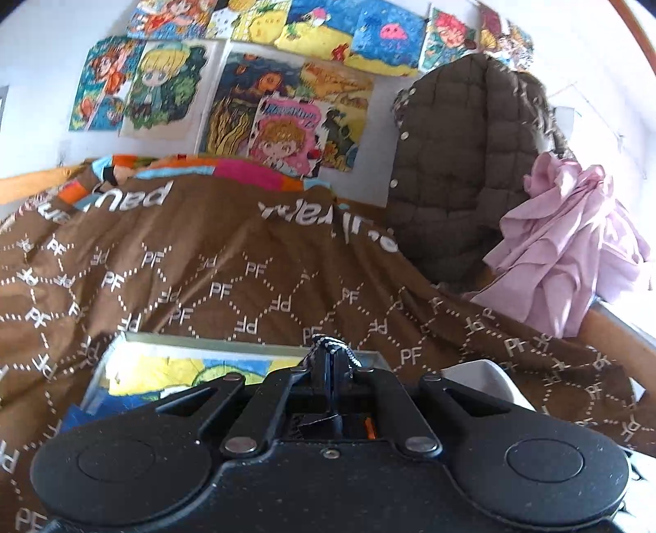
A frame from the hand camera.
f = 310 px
closer one (pixel (274, 388), pixel (506, 344)) - Pixel (274, 388)
the quilted brown coat distance to camera - 25.8 inches
